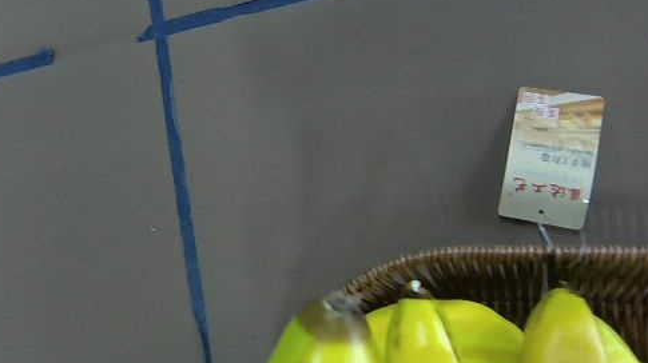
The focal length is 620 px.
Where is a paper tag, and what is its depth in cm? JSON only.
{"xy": [551, 160], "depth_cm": 32.9}
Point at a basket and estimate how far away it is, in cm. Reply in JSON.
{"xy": [631, 284], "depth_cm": 30.2}
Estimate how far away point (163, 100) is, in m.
0.42
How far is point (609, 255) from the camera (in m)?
0.29
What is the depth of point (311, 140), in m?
0.38
